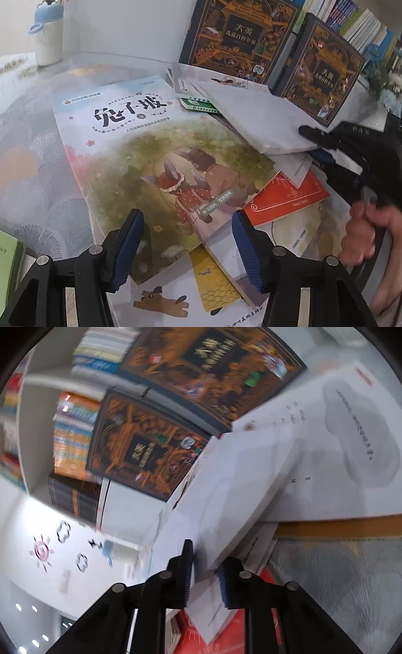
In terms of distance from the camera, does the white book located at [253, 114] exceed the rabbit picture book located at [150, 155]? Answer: yes
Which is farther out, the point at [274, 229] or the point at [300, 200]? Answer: the point at [300, 200]
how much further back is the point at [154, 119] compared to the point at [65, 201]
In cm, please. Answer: 7.7cm
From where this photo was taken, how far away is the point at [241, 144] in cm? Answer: 20.4cm
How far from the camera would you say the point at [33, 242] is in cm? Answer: 9.1cm
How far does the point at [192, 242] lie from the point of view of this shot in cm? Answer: 12.2cm
